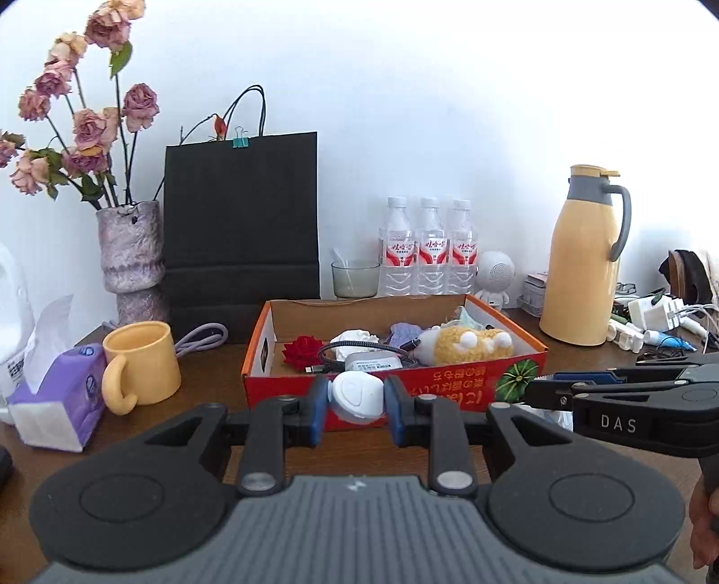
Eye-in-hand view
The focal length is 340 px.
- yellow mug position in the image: (142, 369)
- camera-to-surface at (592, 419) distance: 11.9 cm
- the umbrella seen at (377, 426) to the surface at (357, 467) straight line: umbrella not found
